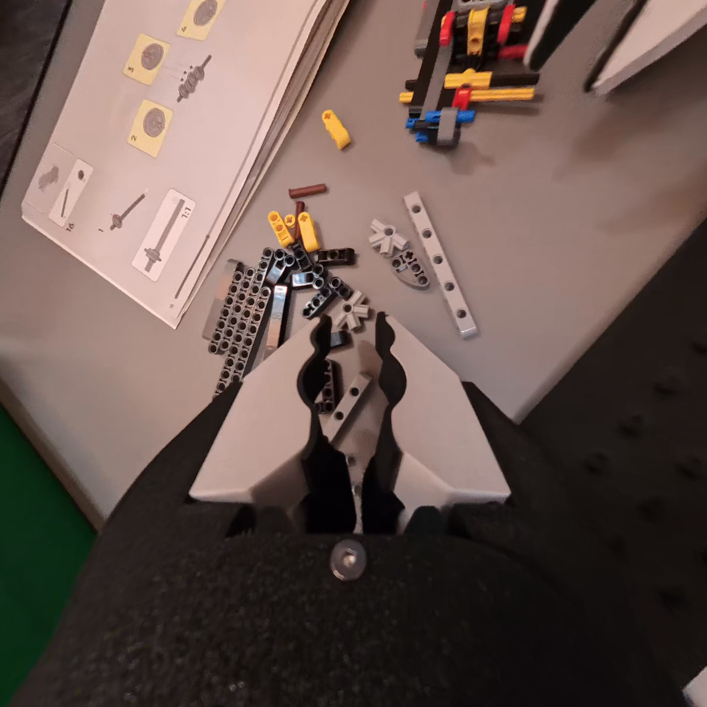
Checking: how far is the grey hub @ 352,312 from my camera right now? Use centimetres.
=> 17.0 centimetres
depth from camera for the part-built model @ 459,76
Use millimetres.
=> 162 millimetres
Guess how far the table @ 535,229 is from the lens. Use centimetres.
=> 15.6 centimetres
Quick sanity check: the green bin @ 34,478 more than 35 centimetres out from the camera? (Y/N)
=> N
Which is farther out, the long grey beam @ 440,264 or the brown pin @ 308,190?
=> the brown pin
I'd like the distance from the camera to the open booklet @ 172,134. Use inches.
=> 8.3 inches
